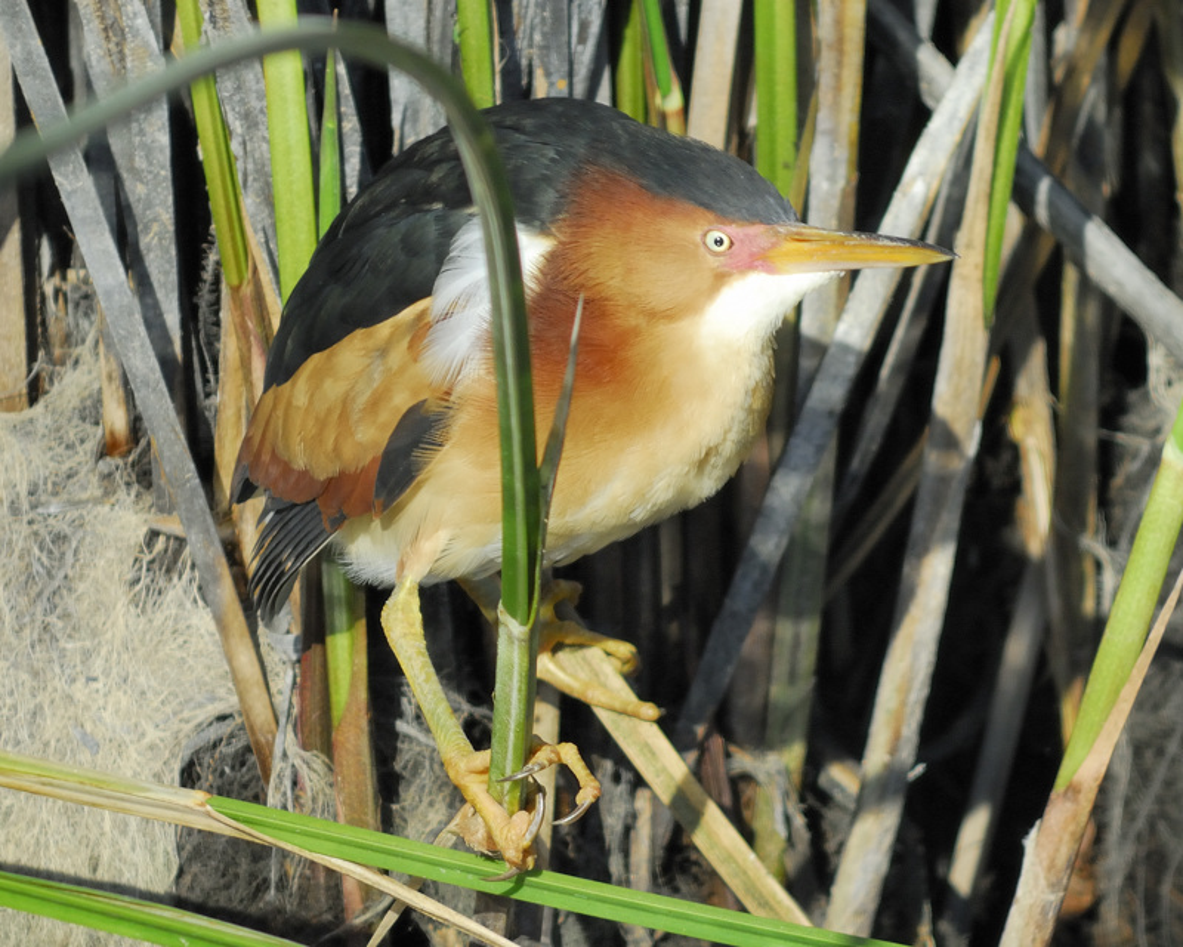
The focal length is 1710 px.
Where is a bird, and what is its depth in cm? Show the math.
Position in the image: (432, 383)
Edge pixels: (266, 620), (746, 164)
Size in pixels = sqrt((746 - 266)**2 + (620 - 164)**2) = 662 px
Actual size ~ 16.8 cm
Distance from the camera = focal length * actual size / size in pixels = 1710 * 16.8 / 662 = 43.4 cm
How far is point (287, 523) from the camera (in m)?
0.48
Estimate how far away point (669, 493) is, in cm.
43.6
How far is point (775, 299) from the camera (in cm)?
41.9
